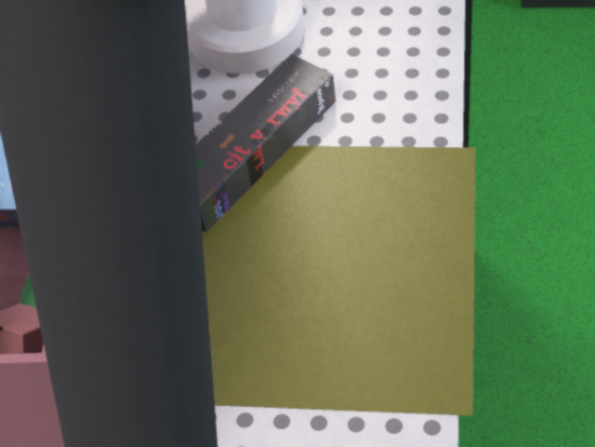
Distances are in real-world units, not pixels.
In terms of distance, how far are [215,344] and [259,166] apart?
6.78 inches

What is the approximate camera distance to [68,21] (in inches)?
13.44

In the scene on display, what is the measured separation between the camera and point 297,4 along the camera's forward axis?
1.125 metres

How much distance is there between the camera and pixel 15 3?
1.118 ft

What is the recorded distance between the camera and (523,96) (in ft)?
6.684

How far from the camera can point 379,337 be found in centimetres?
93.3

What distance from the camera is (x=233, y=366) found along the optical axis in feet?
3.049

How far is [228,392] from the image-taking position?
91.6cm

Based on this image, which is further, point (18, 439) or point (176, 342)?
point (18, 439)

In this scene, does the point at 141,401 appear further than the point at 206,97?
No

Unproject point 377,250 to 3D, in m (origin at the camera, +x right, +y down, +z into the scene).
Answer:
(0.066, 0.022, 0.984)

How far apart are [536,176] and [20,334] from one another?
49.84 inches

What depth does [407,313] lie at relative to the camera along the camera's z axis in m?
0.944

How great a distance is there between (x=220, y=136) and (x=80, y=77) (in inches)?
26.57

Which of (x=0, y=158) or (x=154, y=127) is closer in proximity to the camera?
(x=154, y=127)

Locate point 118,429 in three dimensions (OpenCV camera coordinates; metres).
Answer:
(-0.068, 0.078, 0.458)

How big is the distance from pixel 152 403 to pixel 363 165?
0.612m

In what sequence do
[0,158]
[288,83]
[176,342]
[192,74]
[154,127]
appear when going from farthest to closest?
1. [192,74]
2. [288,83]
3. [0,158]
4. [176,342]
5. [154,127]

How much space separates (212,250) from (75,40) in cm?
65.9

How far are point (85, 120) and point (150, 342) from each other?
3.95 inches

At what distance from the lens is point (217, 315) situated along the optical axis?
96.0 cm

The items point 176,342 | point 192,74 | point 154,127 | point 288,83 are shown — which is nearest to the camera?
point 154,127

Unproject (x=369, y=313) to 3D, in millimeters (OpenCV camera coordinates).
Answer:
(57, 71, 947)
